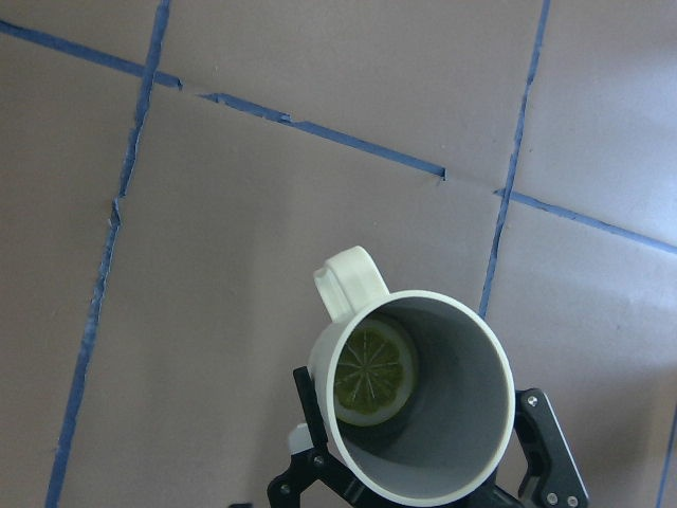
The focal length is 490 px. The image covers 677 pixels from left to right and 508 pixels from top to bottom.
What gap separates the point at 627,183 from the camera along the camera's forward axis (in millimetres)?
653

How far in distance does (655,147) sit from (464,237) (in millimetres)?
343

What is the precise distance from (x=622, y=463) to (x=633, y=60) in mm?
546

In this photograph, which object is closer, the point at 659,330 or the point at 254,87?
the point at 254,87

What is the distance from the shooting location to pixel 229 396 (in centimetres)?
44.9

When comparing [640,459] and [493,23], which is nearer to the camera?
[493,23]

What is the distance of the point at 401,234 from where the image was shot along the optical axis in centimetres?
51.4

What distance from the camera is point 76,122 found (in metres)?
0.386

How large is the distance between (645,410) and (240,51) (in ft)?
2.319

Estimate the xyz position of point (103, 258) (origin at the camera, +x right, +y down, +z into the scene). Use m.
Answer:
(-0.191, 0.002, 0.399)

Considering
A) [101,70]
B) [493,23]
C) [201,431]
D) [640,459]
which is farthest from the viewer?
[640,459]

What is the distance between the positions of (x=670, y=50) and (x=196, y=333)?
72.0 cm

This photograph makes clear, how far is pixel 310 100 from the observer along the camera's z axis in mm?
465

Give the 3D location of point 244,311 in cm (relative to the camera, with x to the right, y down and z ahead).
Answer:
(-8.6, 5.0, 45.0)

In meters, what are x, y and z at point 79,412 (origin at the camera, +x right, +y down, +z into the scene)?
(-0.210, 0.126, 0.399)

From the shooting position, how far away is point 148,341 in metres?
0.417

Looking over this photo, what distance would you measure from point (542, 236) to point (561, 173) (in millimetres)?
82

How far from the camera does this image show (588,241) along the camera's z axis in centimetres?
62.8

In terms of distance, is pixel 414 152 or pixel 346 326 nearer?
pixel 346 326

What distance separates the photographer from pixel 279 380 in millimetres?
468

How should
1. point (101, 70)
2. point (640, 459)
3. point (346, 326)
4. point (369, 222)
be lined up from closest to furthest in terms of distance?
point (346, 326)
point (101, 70)
point (369, 222)
point (640, 459)

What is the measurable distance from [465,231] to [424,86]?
0.162 metres

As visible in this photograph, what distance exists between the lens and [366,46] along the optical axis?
485 millimetres
